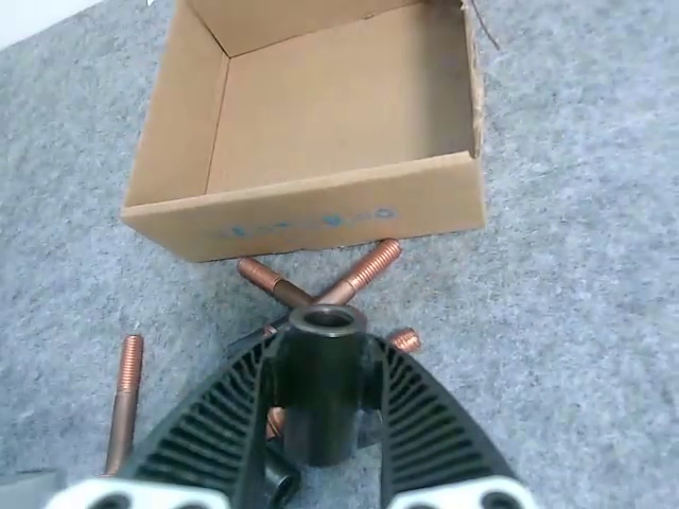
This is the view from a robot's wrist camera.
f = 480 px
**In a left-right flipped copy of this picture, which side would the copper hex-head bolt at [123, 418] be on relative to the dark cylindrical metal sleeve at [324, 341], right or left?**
right

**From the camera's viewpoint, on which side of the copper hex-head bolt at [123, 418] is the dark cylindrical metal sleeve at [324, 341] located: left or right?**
right

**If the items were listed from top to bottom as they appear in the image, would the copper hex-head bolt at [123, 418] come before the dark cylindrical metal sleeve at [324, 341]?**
no

